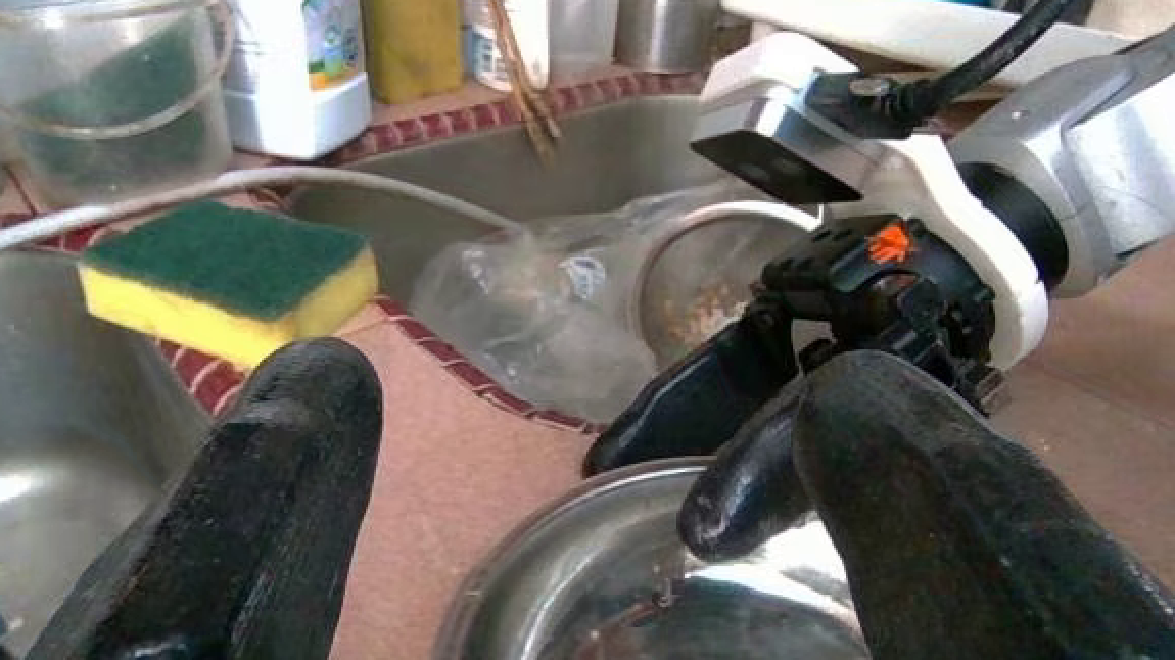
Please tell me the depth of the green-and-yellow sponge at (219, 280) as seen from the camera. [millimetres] approximately 306mm
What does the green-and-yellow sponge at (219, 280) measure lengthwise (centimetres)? approximately 10.5cm
